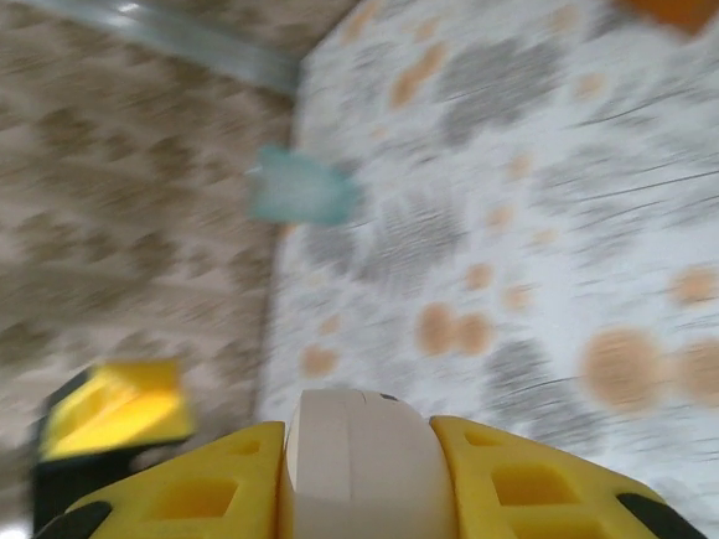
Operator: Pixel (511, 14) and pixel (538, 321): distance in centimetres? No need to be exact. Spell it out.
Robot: Twenty-three centimetres.
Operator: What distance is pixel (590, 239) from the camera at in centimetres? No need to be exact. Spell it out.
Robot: Twenty-seven centimetres.
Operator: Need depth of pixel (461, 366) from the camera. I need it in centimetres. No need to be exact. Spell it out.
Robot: Thirty-four centimetres.
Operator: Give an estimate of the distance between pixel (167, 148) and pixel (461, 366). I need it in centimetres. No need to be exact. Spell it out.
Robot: Fifty-six centimetres.
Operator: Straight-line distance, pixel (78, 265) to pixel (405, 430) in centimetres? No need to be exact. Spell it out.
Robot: Sixty-eight centimetres.
